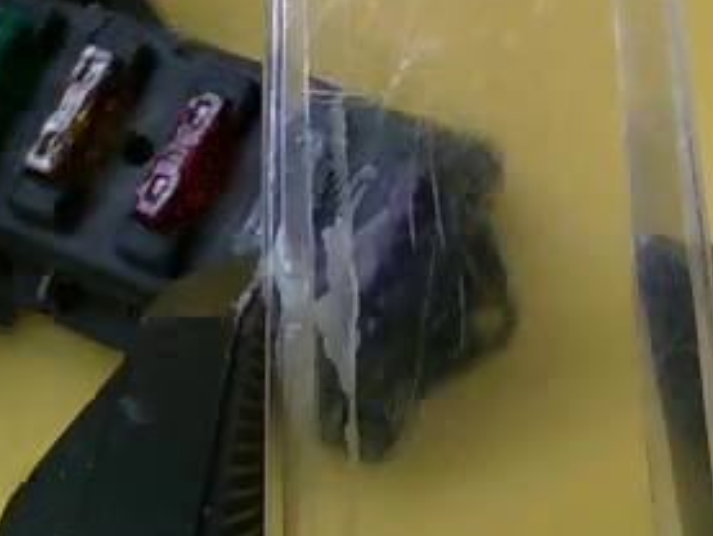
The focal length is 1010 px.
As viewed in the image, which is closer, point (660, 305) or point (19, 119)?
point (660, 305)

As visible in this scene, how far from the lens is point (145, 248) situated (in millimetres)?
153

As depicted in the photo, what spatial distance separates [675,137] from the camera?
9.3 centimetres

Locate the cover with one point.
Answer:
[487,271]

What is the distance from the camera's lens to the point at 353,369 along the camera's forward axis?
9.1 centimetres

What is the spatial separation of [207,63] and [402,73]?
2.60 inches

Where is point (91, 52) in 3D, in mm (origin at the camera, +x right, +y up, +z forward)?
(-42, 34, 159)

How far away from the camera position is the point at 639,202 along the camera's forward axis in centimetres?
9.2

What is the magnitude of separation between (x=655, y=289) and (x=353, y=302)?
2.7cm

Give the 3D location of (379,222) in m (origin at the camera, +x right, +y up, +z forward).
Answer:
(0.002, 0.004, 0.096)

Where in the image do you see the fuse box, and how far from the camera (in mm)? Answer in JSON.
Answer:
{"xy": [78, 140], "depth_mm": 156}

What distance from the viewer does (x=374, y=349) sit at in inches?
3.60

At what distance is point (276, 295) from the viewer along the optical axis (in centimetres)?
9.3

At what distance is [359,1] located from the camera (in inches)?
4.06

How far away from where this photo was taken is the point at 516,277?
3.63 inches

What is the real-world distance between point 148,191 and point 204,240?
0.46 inches

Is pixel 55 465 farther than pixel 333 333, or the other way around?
pixel 333 333
